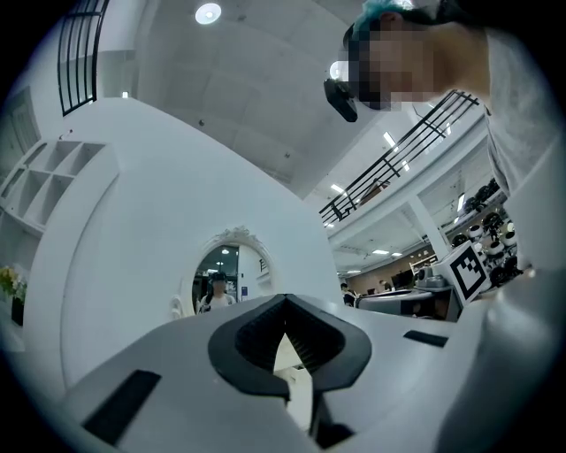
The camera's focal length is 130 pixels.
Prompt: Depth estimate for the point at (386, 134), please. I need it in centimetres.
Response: Roughly 331 cm.

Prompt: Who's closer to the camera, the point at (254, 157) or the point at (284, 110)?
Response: The point at (284, 110), it seems.

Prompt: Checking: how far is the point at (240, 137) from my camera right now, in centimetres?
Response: 367 cm, roughly.

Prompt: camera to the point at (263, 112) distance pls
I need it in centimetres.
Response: 313 cm from the camera.

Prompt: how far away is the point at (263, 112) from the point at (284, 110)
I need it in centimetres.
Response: roughly 59 cm

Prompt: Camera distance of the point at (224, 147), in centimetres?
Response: 124 cm.

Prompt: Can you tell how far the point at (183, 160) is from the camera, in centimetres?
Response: It's roughly 86 cm from the lens.

